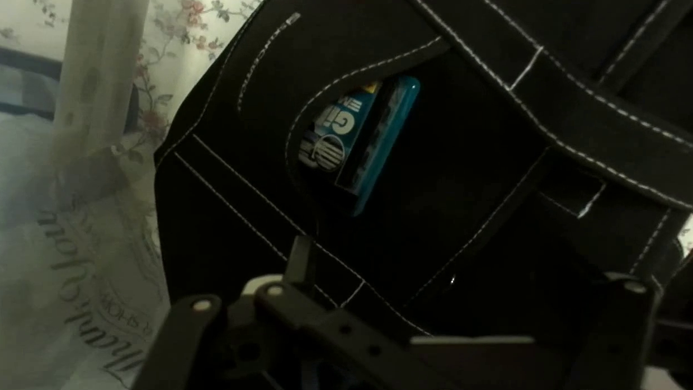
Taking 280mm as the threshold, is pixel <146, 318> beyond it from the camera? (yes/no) yes
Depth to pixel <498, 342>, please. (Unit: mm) approx. 96mm
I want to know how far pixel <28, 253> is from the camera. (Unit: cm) approx. 30.2cm
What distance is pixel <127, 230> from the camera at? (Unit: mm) approx. 442mm
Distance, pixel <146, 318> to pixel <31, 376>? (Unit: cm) approx. 12.6cm
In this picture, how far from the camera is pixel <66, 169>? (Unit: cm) approx. 34.8cm
